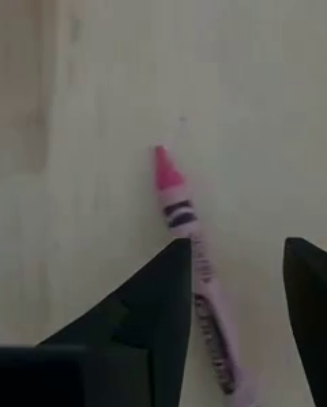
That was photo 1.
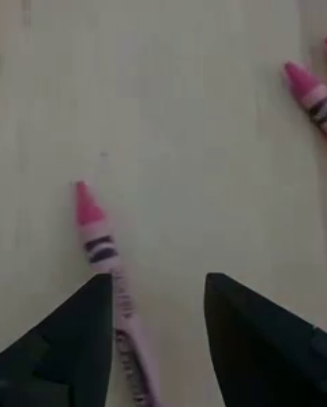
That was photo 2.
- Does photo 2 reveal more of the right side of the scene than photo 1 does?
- yes
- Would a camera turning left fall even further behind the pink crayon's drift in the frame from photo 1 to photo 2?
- no
